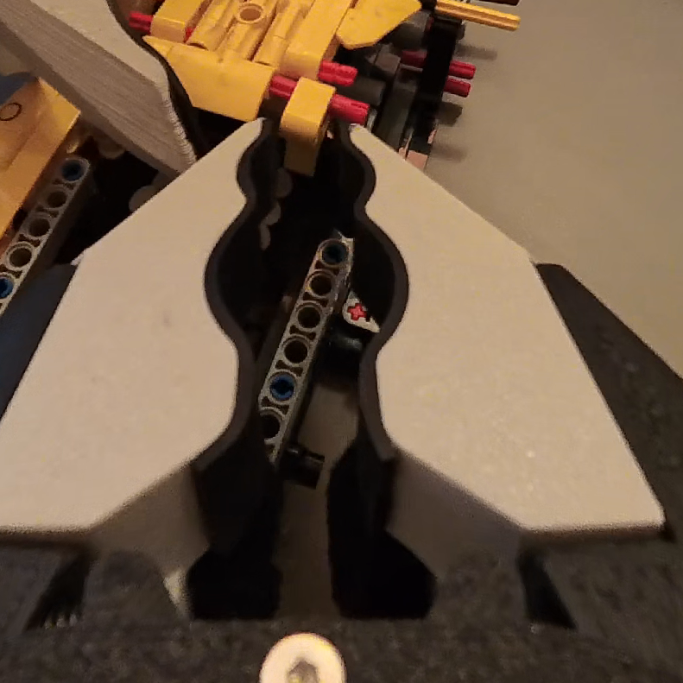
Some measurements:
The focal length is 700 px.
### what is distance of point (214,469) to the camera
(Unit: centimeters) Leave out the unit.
7.2

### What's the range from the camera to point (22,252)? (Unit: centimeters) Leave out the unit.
15.0

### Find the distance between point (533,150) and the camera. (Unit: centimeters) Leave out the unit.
21.5

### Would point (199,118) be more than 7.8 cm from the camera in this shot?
yes

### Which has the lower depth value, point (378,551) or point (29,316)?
point (29,316)

